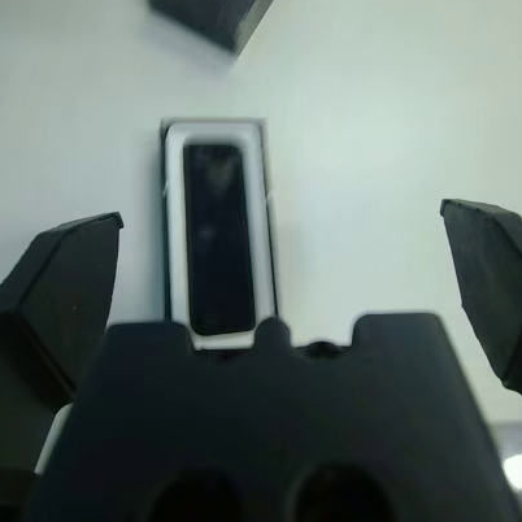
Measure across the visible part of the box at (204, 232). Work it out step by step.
Physical span ≈ 4.7 cm
Edges: (164, 234), (270, 231)
Apparent span = √((270 - 164)² + (234 - 231)²) = 106 px
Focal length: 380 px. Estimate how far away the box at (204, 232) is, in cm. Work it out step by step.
Depth = focal length · physical span / apparent span = 380 · 4.7 / 106 = 16.8 cm
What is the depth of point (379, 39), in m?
0.238
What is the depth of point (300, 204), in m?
0.206
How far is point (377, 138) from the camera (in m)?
0.224
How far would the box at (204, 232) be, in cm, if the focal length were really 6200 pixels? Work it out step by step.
Depth = focal length · physical span / apparent span = 6200 · 4.7 / 106 = 274.9 cm
